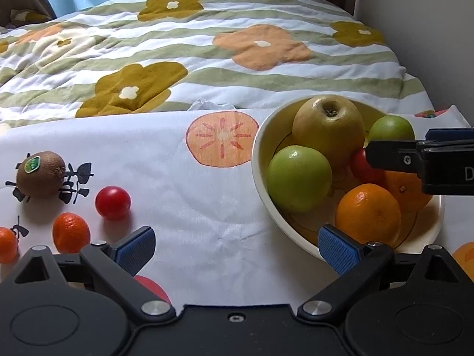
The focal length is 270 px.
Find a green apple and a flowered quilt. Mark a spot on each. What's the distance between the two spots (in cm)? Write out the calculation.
Green apple: at (299, 173), depth ≈ 20.8 cm
Flowered quilt: at (248, 49), depth ≈ 74.8 cm
Difference across the image ≈ 34.9 cm
Depth difference = 74.8 - 20.8 = 54.0 cm
Straight-line distance = √(difference across the image² + depth difference²) = √(34.9² + 54.0²) = 64.3 cm
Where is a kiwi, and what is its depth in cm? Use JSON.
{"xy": [40, 173], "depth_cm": 22.2}
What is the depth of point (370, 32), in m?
0.86
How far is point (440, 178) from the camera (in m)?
0.12
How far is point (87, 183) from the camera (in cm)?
25.6
